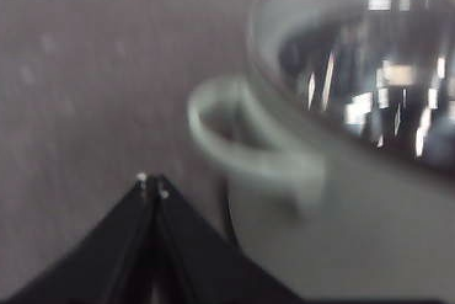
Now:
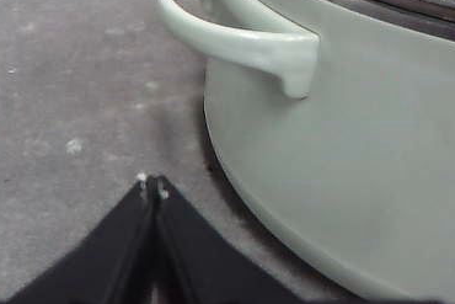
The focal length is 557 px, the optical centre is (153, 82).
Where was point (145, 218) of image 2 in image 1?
on the gripper
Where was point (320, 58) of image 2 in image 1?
[326, 184]
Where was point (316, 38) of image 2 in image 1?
[321, 167]
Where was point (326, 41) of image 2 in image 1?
[329, 170]
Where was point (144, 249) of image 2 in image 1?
on the gripper
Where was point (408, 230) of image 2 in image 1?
out of view
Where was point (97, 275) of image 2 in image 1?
on the gripper
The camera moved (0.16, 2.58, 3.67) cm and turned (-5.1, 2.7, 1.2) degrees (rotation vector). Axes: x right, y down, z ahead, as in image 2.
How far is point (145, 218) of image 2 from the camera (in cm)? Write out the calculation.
Same point in image 1: it moves with the camera, so can't triangulate
Depth ≈ 10.8 cm
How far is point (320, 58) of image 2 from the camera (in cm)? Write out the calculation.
Same point in image 1: (326, 184)
Lens distortion: small
Corrected for the turn = (326, 184) rotated by (5.1, -2.7, -1.2) degrees = (297, 129)
Disparity in y = 129 - 58 = 71 px
Pixels from centre = 129 - 82 = 47 px
Depth = (focal length × move down - pixels from centre × move ahead) / disparity = (557 × 2.58 - 47 × 3.67) / 71 = (1437.06 - 172.49) / 71 = 1264.57 / 71 = 17.8 cm
